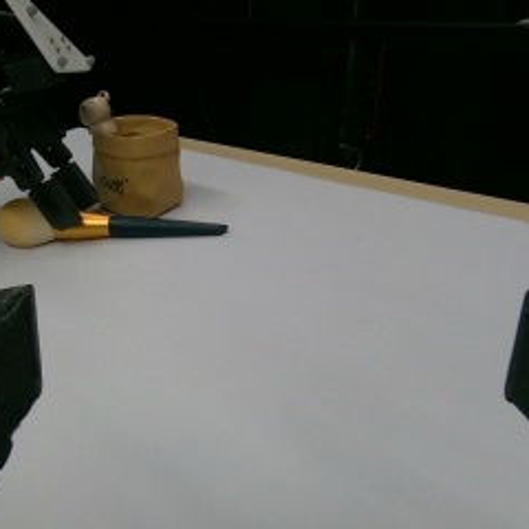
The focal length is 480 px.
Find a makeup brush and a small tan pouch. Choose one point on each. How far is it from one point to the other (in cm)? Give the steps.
Makeup brush: pixel (25, 230), depth ~ 38.8 cm
Small tan pouch: pixel (135, 159), depth ~ 40.6 cm
Difference across the image ~ 10.6 cm
Depth difference = 40.6 - 38.8 = 1.8 cm
Straight-line distance = sqrt(difference across the image**2 + depth difference**2) = sqrt(10.6**2 + 1.8**2) = 10.8 cm
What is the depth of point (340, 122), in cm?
176.7
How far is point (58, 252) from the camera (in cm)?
39.2
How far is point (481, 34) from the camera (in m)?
0.974
